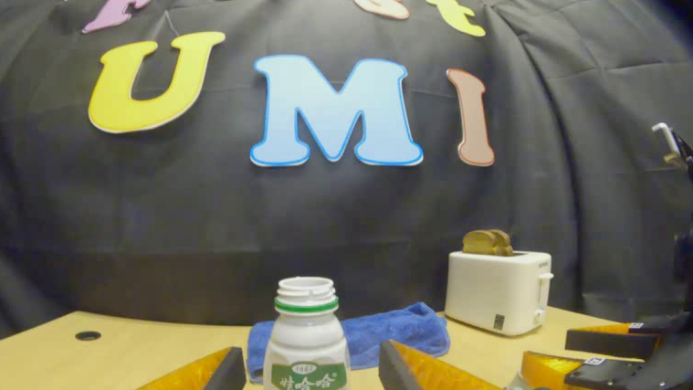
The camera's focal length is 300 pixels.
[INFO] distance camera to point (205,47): 59.1 cm
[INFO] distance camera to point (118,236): 48.9 cm
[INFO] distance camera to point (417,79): 72.6 cm
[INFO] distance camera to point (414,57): 74.0 cm
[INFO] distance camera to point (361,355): 41.1 cm
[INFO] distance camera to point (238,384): 11.0 cm
